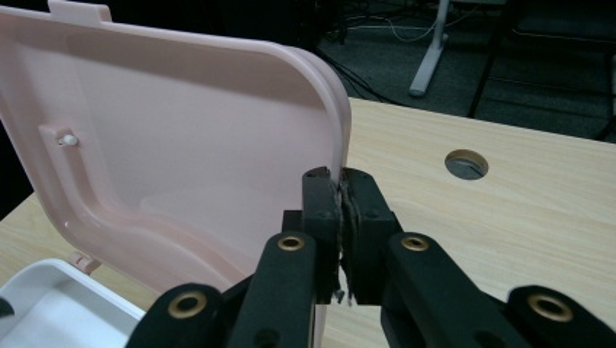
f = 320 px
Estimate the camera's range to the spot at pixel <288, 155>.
approx. 14 centimeters

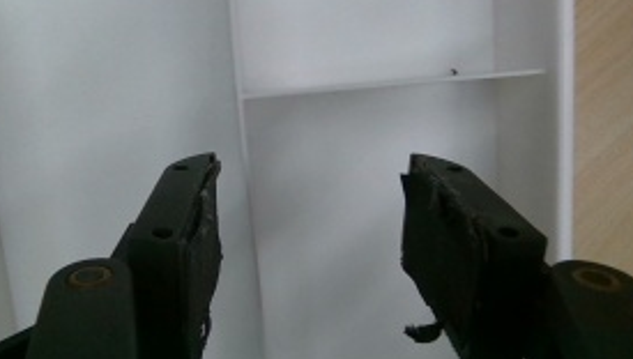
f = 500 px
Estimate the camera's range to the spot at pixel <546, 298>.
approx. 8 centimeters

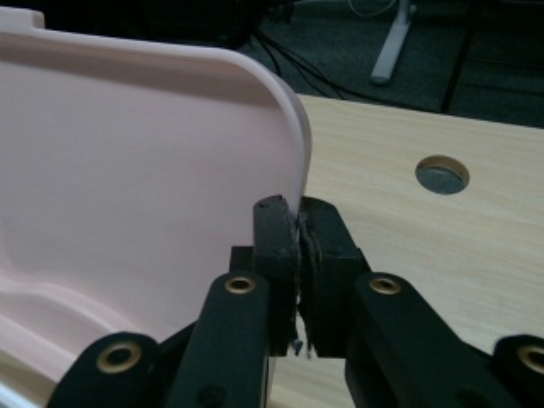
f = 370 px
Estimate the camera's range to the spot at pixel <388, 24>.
approx. 160 centimeters

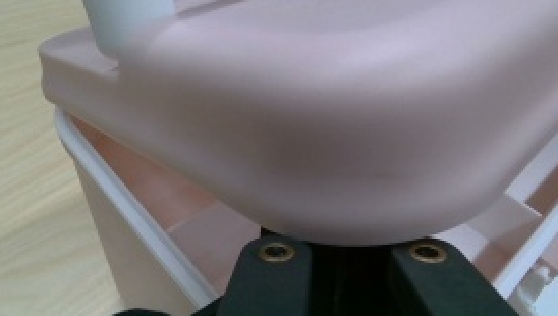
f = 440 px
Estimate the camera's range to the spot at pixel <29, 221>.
approx. 28 centimeters

